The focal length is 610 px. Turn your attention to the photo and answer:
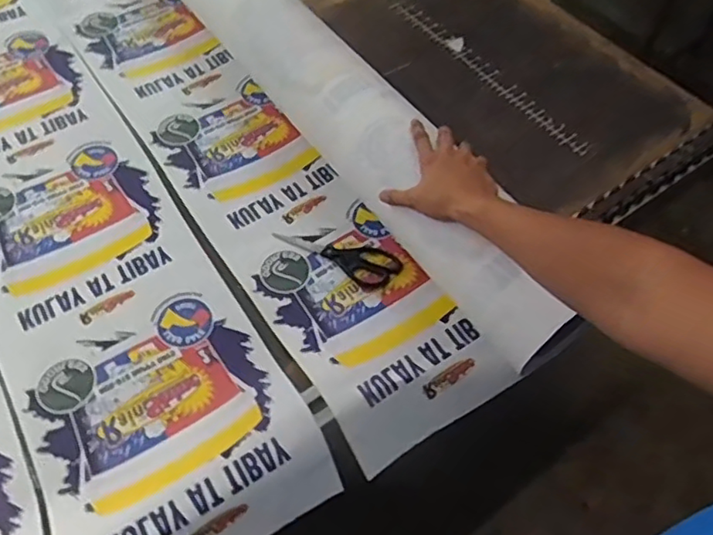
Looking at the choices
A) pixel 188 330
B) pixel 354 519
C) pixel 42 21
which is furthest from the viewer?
pixel 354 519

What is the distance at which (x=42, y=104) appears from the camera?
42.37 inches

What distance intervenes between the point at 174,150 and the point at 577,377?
1090 mm

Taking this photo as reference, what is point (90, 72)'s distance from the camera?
1139 millimetres

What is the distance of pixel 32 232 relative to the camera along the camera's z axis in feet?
3.016

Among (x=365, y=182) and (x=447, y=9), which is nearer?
(x=365, y=182)

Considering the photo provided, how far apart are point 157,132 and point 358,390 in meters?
0.591

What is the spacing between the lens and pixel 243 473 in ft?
2.345

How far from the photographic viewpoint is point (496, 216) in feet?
2.111

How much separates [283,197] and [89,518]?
526mm

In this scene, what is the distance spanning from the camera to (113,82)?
1.121 metres

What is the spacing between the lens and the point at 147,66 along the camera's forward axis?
1.160 meters

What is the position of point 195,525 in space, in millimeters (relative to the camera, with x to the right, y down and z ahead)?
(-183, 292, 689)

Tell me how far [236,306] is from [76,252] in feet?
0.863

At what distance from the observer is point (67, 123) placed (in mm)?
1050

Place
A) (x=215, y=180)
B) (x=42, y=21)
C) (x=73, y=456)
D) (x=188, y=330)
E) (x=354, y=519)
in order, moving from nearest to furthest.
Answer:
(x=73, y=456)
(x=188, y=330)
(x=215, y=180)
(x=42, y=21)
(x=354, y=519)

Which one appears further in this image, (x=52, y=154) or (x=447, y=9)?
(x=447, y=9)

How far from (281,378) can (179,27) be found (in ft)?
2.669

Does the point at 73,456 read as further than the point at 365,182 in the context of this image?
No

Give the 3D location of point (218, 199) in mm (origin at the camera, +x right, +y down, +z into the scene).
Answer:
(-220, -109, 964)

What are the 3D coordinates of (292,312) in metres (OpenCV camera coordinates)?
(-0.091, 0.063, 0.857)

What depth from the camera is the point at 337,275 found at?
2.904ft

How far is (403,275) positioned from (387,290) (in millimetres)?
33
